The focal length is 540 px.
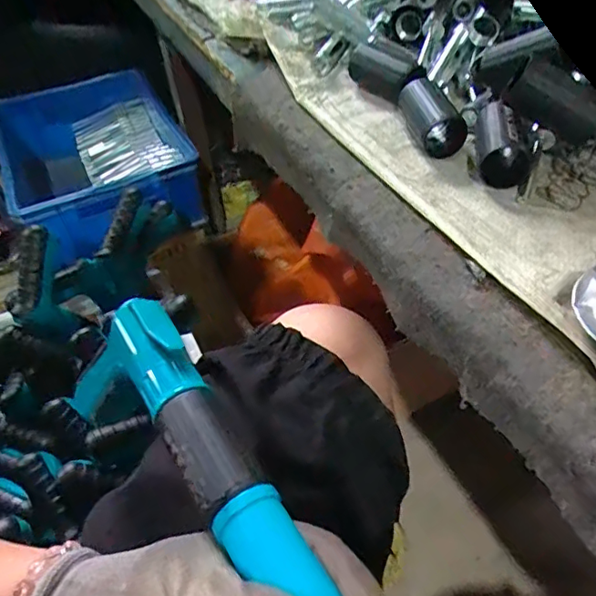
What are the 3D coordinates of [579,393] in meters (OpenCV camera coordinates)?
(0.136, 0.046, 0.263)

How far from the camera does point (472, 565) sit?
0.732m

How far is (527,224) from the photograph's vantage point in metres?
0.348

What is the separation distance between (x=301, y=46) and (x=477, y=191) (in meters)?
0.242

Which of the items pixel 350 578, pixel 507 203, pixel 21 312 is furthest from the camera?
pixel 21 312

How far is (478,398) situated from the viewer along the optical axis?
0.311m

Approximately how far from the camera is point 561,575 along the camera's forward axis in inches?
27.45

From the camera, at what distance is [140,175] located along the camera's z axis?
0.755 meters

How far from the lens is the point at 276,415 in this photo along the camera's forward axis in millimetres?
376

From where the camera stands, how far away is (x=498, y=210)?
358mm

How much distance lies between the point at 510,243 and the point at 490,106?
0.394 ft

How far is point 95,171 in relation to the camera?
95.1 cm

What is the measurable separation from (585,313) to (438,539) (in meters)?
0.574

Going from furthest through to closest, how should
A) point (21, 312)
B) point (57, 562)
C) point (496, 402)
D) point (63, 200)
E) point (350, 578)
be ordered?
point (63, 200), point (21, 312), point (496, 402), point (57, 562), point (350, 578)

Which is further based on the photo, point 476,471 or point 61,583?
point 476,471

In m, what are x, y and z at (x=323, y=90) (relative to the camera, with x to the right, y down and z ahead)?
(0.022, -0.182, 0.478)

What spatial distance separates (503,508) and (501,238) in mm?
533

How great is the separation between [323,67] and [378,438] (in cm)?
32.8

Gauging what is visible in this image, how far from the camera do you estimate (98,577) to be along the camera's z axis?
0.770 ft

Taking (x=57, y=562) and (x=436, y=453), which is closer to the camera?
(x=57, y=562)

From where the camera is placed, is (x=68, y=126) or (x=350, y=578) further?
(x=68, y=126)

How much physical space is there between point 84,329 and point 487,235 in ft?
1.467

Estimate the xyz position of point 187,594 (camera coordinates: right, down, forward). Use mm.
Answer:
(-42, 114, 209)
